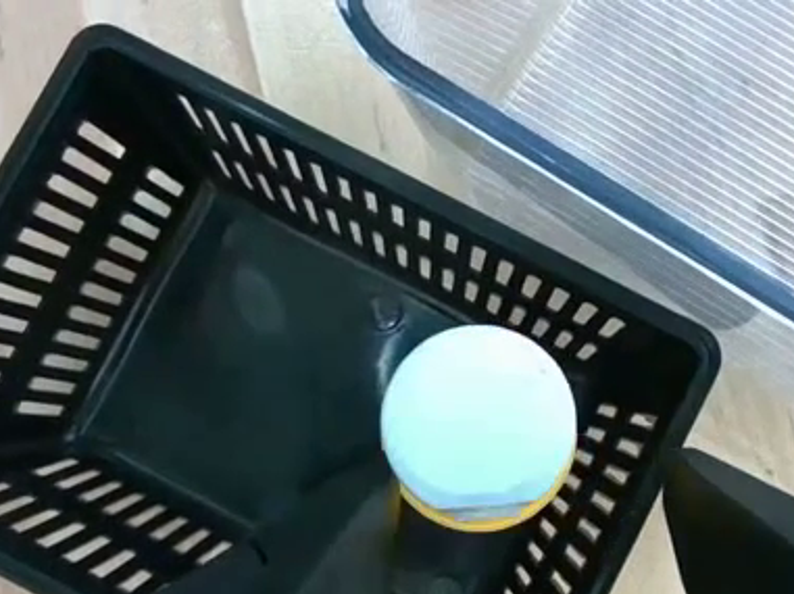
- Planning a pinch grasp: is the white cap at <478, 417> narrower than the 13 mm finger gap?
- no
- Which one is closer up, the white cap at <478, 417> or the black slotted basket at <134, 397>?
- the white cap
